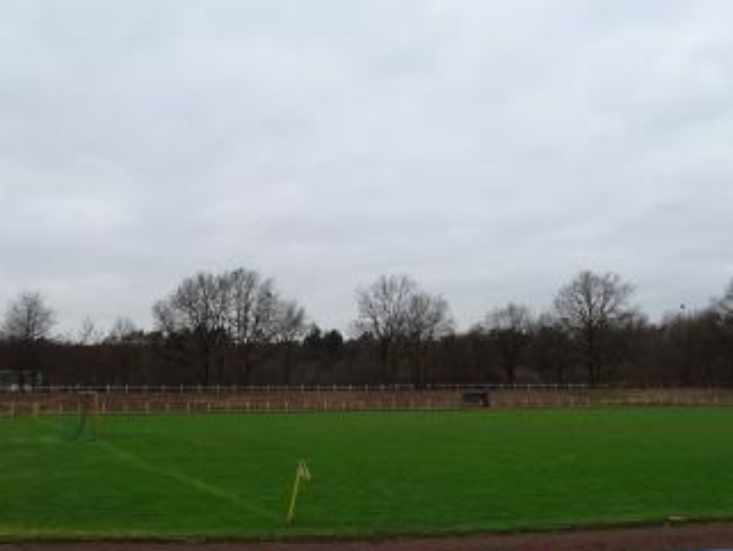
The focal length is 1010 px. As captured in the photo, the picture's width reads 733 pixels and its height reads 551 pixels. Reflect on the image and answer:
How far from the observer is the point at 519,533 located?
1009 inches

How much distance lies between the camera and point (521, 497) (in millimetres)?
31564

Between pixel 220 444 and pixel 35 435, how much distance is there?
1444cm

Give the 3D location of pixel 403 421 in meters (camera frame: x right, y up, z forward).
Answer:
(2.83, -11.43, 77.96)

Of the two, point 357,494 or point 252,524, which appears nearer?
point 252,524

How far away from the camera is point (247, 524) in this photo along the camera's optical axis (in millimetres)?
26464

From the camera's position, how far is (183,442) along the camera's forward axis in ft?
180

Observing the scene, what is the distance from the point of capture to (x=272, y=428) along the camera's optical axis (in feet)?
223

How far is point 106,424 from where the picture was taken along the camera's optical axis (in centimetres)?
7612

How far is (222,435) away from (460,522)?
35484 millimetres

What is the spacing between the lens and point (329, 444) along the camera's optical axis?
52.2 metres

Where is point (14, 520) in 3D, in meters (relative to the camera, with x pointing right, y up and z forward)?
(-9.68, -6.72, 26.94)

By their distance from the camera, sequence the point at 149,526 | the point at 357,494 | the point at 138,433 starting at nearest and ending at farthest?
the point at 149,526
the point at 357,494
the point at 138,433

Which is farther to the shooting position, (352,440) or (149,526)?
(352,440)

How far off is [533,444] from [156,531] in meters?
29.1

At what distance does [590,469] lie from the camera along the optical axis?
38.6 metres

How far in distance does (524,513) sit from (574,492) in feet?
14.8

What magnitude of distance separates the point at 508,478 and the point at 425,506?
707cm

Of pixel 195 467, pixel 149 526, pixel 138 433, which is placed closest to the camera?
pixel 149 526

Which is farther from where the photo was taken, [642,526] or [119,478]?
[119,478]

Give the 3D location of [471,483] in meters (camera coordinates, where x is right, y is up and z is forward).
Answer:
(3.66, -7.27, 34.88)

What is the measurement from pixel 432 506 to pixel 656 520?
643 cm

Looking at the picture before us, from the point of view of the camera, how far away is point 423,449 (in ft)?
159
